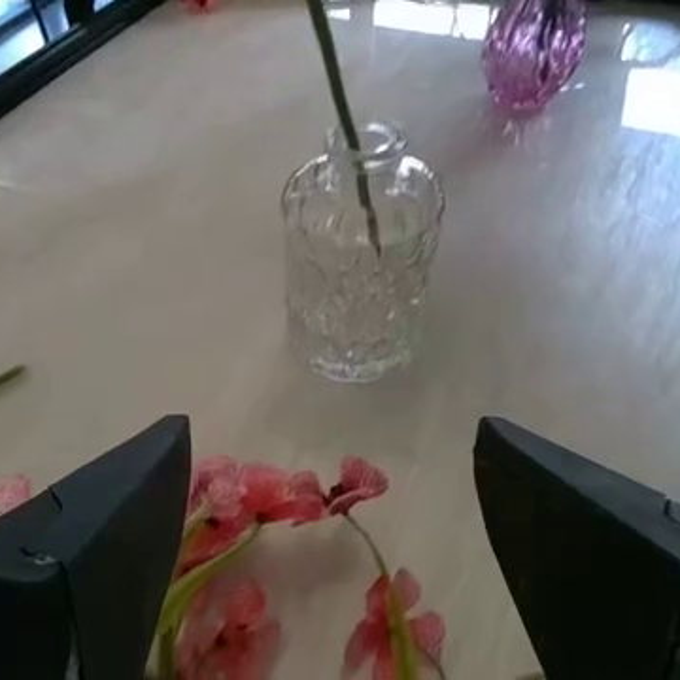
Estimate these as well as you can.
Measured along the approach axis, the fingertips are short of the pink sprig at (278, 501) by 8.6 centimeters.
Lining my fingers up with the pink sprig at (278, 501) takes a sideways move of 0.6 centimeters to the left.
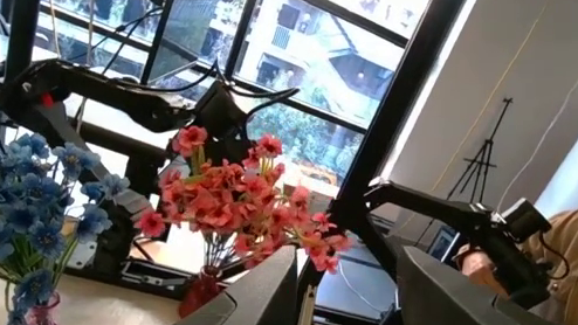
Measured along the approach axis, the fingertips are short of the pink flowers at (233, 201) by 34.7 centimeters.
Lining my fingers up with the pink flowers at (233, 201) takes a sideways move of 11.2 centimeters to the left.
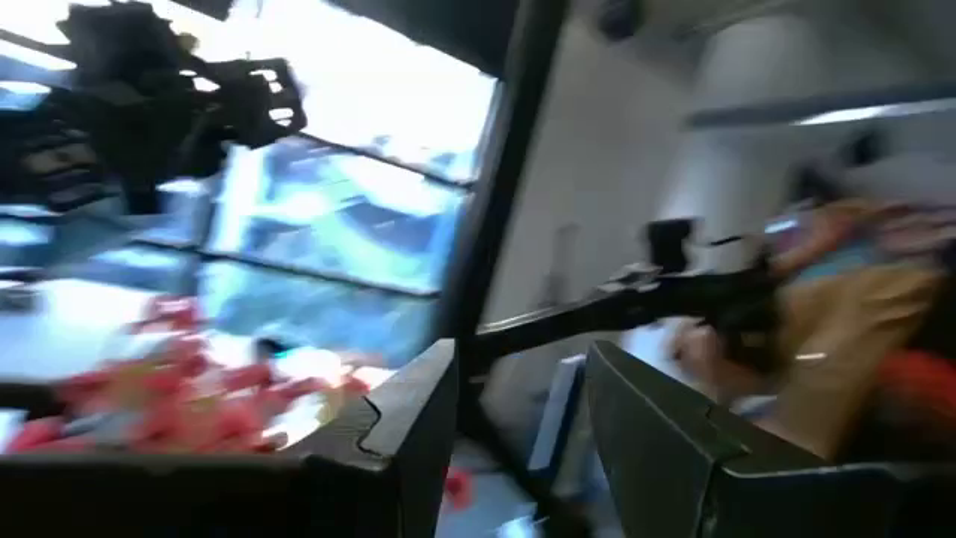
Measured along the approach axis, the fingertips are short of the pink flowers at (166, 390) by 15.6 centimeters.
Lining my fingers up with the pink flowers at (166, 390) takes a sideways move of 20.5 centimeters to the left.
